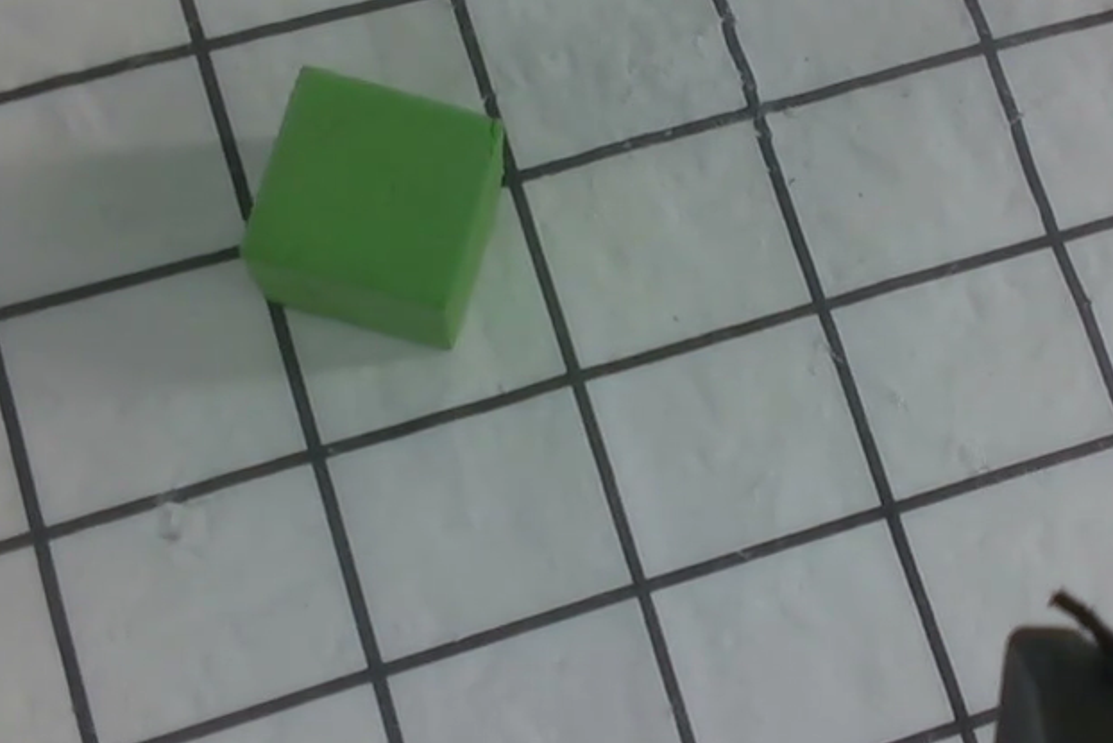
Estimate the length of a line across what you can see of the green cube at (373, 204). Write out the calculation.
Physical size ≈ 3.8 cm
Endpoints: (262, 174), (490, 237)
Size in the image = √((490 - 262)² + (237 - 174)²) = 237 px
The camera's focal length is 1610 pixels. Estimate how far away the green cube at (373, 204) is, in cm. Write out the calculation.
Depth = focal length × physical size / size in the image = 1610 × 3.8 / 237 = 25.8 cm
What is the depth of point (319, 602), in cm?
28.2
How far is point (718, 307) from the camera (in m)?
0.302
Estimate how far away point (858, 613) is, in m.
0.291
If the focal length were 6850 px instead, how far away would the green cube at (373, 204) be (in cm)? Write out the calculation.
Depth = focal length × physical size / size in the image = 6850 × 3.8 / 237 = 109.8 cm
